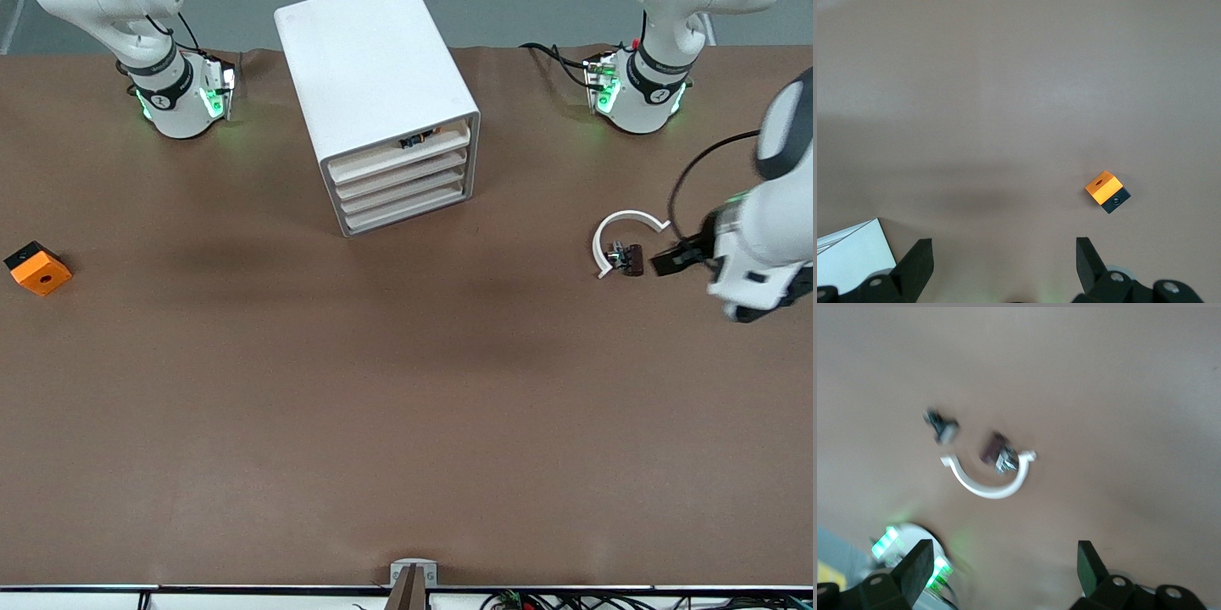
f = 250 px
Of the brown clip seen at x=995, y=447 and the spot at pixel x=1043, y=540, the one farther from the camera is the spot at pixel x=1043, y=540.
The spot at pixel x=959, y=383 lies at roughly four hundred fifty-four millimetres from the camera.
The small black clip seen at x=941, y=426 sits four hundred seventy-five millimetres from the camera.
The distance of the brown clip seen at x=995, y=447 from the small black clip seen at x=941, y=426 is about one hundred fourteen millimetres.
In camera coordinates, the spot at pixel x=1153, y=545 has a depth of four hundred ninety-six millimetres.
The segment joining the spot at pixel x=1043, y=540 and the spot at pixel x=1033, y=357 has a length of three hundred eighty-eight millimetres.
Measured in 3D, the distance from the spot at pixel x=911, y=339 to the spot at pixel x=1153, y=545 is six hundred fifteen millimetres.
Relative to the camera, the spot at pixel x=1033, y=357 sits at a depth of four hundred three millimetres.
